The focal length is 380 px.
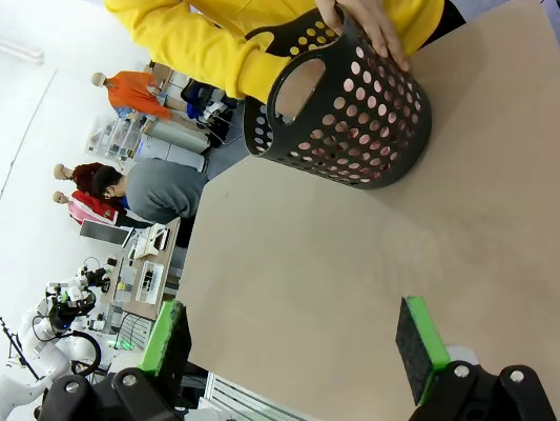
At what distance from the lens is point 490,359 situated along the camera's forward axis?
1.093 ft

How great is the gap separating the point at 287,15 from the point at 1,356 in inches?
190.58

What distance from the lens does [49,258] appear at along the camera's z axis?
399.1 centimetres

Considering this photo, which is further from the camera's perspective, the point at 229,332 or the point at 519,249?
the point at 229,332

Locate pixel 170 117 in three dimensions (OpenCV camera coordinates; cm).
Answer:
(-120.8, -102.6, 400.7)

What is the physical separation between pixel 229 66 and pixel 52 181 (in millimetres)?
4544

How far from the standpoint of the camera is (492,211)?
0.39 metres

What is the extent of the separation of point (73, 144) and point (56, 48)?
130.9cm

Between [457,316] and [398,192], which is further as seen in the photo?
[398,192]

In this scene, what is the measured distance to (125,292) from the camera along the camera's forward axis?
2746 mm

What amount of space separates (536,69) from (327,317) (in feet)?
1.53

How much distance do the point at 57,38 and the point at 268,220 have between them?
467.3 centimetres

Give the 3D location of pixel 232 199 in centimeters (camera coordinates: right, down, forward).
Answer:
(-13.5, -3.1, 107.8)

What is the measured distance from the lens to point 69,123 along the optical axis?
4347 millimetres

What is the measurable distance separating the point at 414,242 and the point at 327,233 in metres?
0.20

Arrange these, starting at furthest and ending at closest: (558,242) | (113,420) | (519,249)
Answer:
1. (519,249)
2. (558,242)
3. (113,420)

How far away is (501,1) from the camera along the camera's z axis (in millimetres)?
1418

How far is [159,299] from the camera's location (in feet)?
6.29

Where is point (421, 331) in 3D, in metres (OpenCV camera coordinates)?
(0.045, 0.038, 0.110)

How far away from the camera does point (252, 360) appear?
71.2 cm

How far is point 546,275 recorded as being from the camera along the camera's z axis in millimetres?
310

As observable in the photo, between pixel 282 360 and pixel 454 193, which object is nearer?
pixel 454 193

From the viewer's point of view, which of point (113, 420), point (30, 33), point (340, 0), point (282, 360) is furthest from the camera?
point (30, 33)
